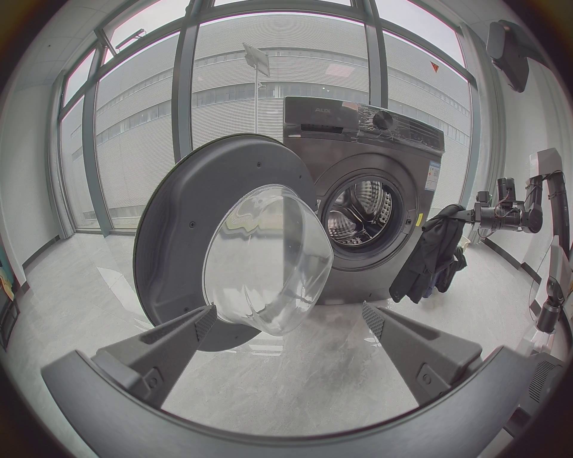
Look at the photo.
Input: Depth of the point at x=368, y=261 from the viewer (mm)? Answer in JSON.
Output: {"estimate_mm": 589}
Input: what depth is the point at x=263, y=147 at
Answer in mm. Answer in JSON.
Output: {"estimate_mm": 218}
Input: depth check: the point at x=203, y=171 vs the point at x=245, y=177, which is farther
Answer in JSON.
Output: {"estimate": "point at x=245, y=177"}
